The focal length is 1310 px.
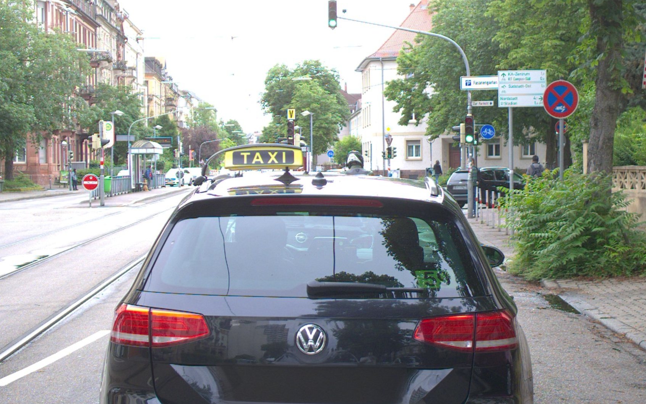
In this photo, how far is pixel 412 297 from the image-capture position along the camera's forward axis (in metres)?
4.66

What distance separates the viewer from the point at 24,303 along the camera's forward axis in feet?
48.2

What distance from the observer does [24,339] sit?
11.5m

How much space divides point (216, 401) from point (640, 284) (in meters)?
13.3

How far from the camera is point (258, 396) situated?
4.72m

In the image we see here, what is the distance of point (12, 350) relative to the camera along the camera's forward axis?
1102 centimetres

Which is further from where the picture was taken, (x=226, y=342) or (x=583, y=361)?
(x=583, y=361)

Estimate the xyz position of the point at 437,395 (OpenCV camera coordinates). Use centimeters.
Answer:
(41, 68, 466)

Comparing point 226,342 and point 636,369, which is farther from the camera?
point 636,369

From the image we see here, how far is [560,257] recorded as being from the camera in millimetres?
18218

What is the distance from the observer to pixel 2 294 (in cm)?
1554

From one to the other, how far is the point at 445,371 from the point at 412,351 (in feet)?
0.45

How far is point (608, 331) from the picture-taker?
13.1m

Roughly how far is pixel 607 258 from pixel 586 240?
0.48 meters

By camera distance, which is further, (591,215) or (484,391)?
(591,215)

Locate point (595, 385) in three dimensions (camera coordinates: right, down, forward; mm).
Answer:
(1985, 1329, 9533)

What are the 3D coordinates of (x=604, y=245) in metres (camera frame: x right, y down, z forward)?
(3.93, 0.60, 18.27)

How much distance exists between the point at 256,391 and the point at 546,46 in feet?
149

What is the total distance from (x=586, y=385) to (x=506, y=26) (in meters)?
48.7

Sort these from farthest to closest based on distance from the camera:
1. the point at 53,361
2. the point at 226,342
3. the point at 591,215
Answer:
the point at 591,215
the point at 53,361
the point at 226,342

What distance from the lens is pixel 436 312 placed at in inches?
186

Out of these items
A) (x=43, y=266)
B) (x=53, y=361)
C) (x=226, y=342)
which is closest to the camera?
(x=226, y=342)

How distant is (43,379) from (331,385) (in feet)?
16.9
